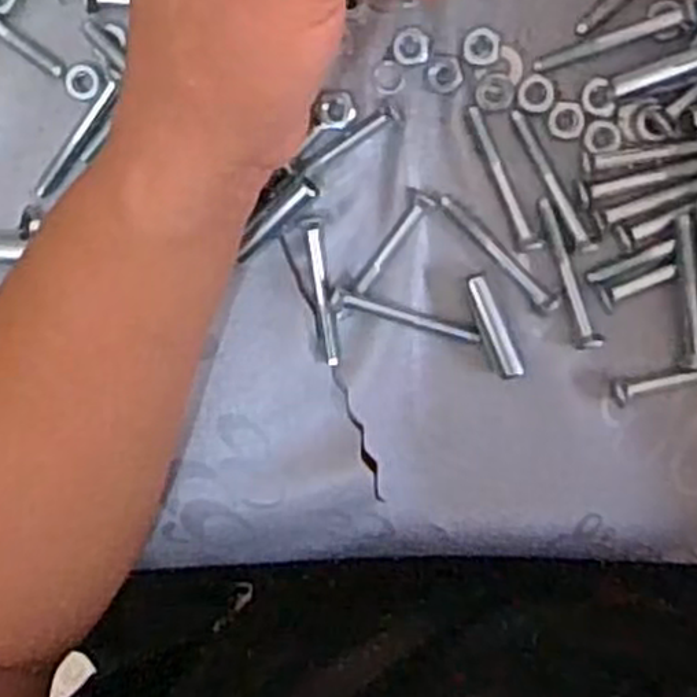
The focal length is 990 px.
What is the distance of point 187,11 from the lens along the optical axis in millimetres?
253

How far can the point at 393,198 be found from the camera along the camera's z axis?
1.182 ft

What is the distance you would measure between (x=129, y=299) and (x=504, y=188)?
0.464 ft

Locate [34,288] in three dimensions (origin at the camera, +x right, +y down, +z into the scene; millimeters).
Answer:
(-95, -18, 299)

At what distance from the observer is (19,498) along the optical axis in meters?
0.308

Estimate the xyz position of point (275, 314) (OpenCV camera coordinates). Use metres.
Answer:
(-0.028, -0.013, 0.371)

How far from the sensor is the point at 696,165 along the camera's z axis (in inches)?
13.57

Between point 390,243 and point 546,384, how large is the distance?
0.078 metres

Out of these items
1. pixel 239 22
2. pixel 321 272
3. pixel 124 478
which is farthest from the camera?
pixel 321 272

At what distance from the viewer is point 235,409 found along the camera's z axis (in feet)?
1.249

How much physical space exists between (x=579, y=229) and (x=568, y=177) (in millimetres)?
19

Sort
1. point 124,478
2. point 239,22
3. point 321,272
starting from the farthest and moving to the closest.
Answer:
1. point 321,272
2. point 124,478
3. point 239,22

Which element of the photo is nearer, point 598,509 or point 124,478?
point 124,478

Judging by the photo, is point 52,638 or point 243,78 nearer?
point 243,78

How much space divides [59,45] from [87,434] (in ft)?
0.485

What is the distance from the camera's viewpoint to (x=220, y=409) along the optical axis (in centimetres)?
38.2

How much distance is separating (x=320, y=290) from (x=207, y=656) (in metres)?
0.213

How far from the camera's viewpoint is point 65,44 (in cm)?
35.7

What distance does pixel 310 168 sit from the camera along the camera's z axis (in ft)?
1.173

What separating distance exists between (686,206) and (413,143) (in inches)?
3.85

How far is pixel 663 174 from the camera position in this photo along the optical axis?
1.135ft

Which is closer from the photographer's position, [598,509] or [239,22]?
[239,22]

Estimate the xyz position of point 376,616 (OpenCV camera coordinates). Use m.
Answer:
(0.013, 0.127, 0.480)
